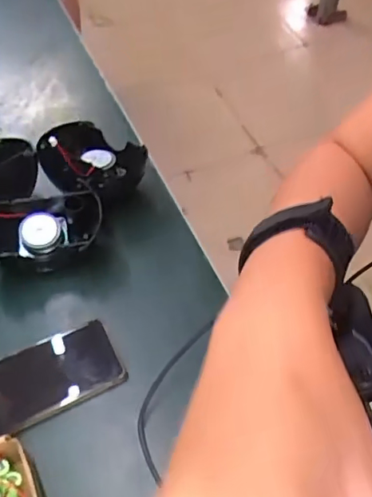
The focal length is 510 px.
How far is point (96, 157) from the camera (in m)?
0.619
